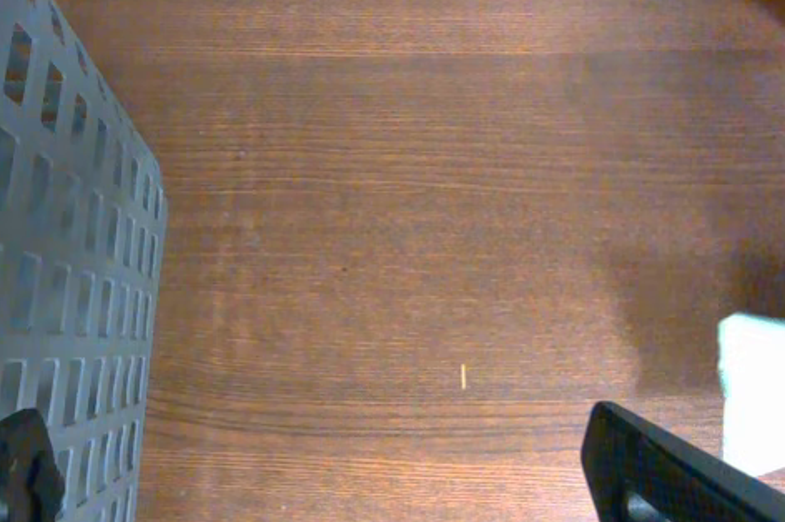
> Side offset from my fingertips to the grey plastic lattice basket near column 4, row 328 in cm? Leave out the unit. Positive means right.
-10.1
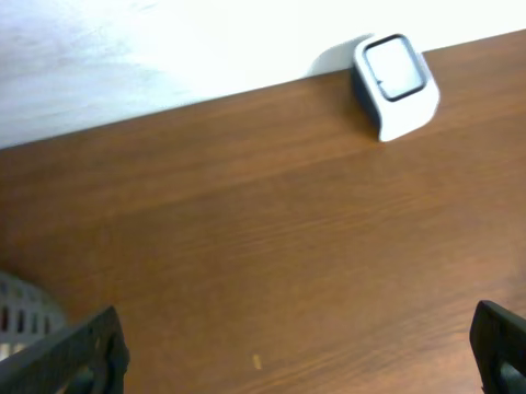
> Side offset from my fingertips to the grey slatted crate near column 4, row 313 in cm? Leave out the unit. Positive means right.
-26.0
